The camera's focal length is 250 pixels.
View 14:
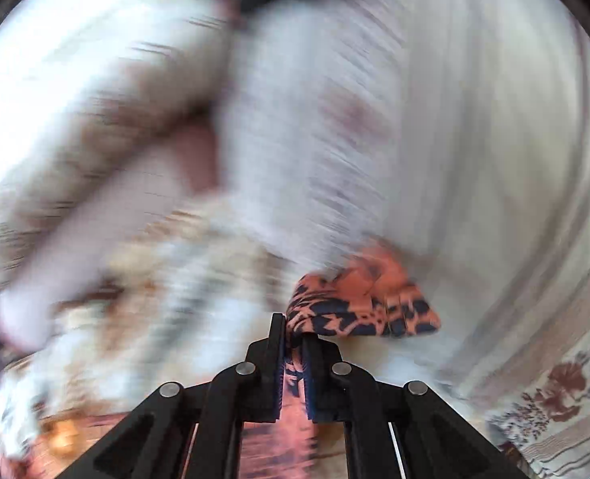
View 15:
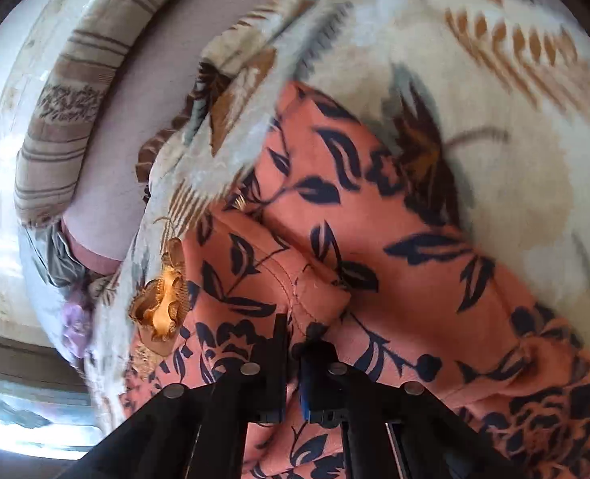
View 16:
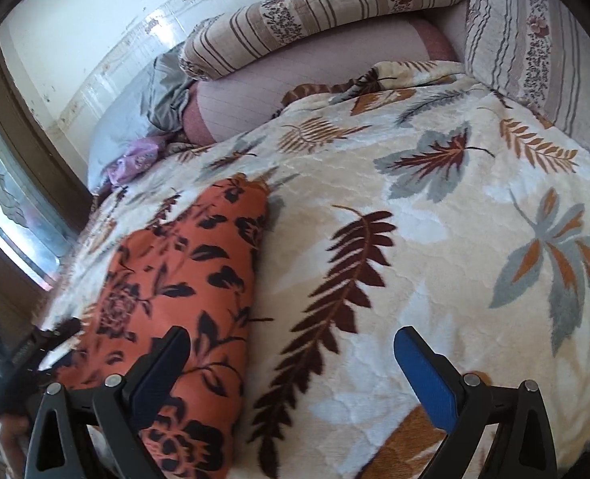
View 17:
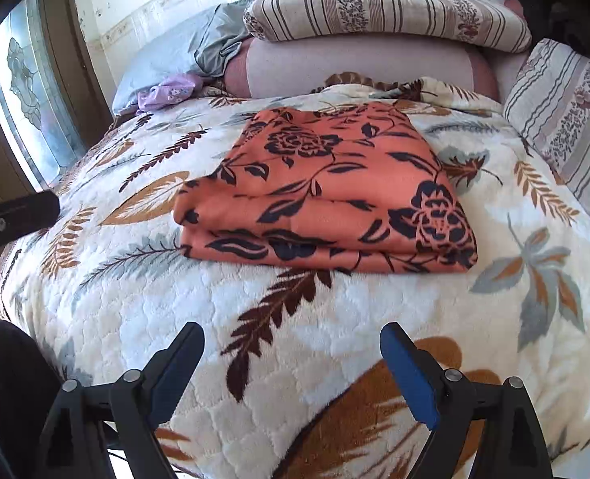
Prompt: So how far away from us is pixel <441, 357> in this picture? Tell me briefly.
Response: Pixel <441, 357> lies at roughly 4.8 inches from the camera.

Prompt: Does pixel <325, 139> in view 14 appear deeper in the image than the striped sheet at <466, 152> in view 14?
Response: yes

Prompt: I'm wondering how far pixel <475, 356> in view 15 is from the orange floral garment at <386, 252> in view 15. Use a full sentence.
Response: The segment joining the orange floral garment at <386, 252> in view 15 and pixel <475, 356> in view 15 has a length of 2.2 inches.

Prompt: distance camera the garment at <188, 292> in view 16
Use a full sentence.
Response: The camera's distance to the garment at <188, 292> in view 16 comes out to 6.4 inches.

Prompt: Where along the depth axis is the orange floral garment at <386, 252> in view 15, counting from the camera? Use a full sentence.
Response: The orange floral garment at <386, 252> in view 15 sits 3.8 inches from the camera.

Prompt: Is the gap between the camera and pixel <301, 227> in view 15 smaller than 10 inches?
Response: yes

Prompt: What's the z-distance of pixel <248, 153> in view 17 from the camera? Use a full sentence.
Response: The image puts pixel <248, 153> in view 17 at a depth of 8.6 inches.

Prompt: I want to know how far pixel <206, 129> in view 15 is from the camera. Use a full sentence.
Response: Along the camera's viewing axis, pixel <206, 129> in view 15 is 11.3 inches out.

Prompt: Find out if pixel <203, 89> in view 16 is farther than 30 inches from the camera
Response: no

